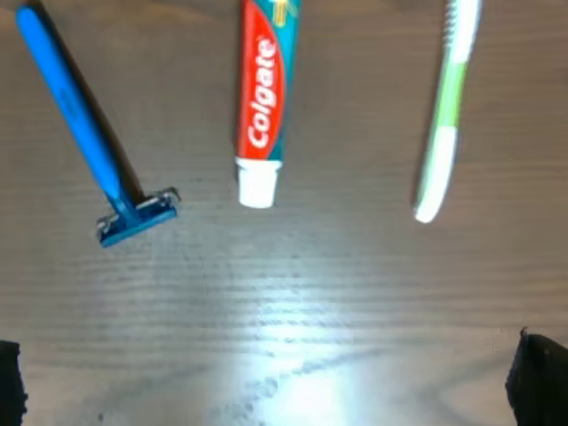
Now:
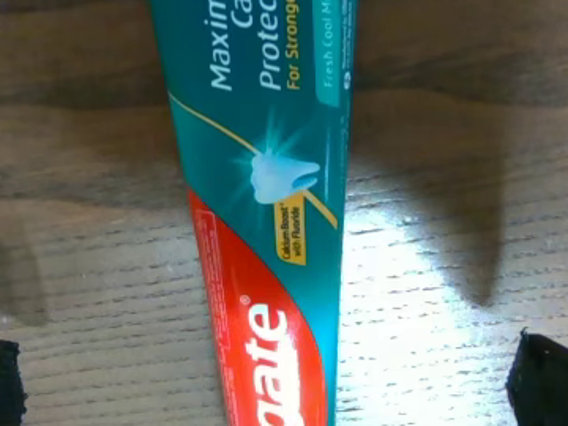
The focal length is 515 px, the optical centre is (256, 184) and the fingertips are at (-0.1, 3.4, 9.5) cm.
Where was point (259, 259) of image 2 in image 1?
[267, 22]
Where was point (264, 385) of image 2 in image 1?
[260, 78]
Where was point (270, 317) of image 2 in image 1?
[268, 46]
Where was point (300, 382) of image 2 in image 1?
[277, 76]
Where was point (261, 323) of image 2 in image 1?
[264, 48]
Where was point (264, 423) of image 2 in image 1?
[258, 97]
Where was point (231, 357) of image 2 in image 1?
[249, 64]
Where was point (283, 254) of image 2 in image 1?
[276, 21]
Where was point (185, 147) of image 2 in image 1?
out of view
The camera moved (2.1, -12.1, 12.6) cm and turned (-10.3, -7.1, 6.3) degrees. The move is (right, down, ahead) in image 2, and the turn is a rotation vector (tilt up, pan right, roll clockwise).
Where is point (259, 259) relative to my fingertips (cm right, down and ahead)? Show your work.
Match in image 1: (267, 22)
Lens distortion: small
Without the rotation = (267, 22) rotated by (10.3, 7.1, -6.3) degrees = (310, -93)
Shift in y = -93 - 259 = -352 px
Pixels from centre = -93 - 184 = -277 px
Depth = (focal length * move down - pixels from centre * move ahead) / shift = (515 * (-12.1) - (-277) * 12.6) / (-352) = (-6231.5 - (-3490.2)) / (-352) = -2741.3 / (-352) = 7.8 cm
Right of the camera = (x - centre x) * depth / focal length = (259 - 256) * 7.8 / 515 = 0.0 cm
Down from the camera = (y - centre y) * depth / focal length = (259 - 184) * 7.8 / 515 = 1.1 cm
Offset = (right, down, depth) - fingertips = (0.0, 1.1, 7.8) - (-0.1, 3.4, 9.5) = (0.1, -2.3, -1.7) cm
Is that point where the fingertips would close? no
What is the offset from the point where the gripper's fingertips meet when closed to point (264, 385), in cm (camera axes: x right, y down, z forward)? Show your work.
Match in image 1: (260, 78)
Lens distortion: small
Without the rotation = (260, 78) rotated by (10.3, 7.1, -6.3) degrees = (308, -28)
Shift in y = -28 - 385 = -413 px
Pixels from centre = -28 - 184 = -212 px
Depth = (focal length * move down - pixels from centre * move ahead) / shift = (515 * (-12.1) - (-212) * 12.6) / (-413) = (-6231.5 - (-2671.2)) / (-413) = -3560.3 / (-413) = 8.6 cm
Right of the camera = (x - centre x) * depth / focal length = (264 - 256) * 8.6 / 515 = 0.1 cm
Down from the camera = (y - centre y) * depth / focal length = (385 - 184) * 8.6 / 515 = 3.4 cm
Offset = (right, down, depth) - fingertips = (0.1, 3.4, 8.6) - (-0.1, 3.4, 9.5) = (0.2, 0.0, -0.9) cm
Is that point where the fingertips would close? yes
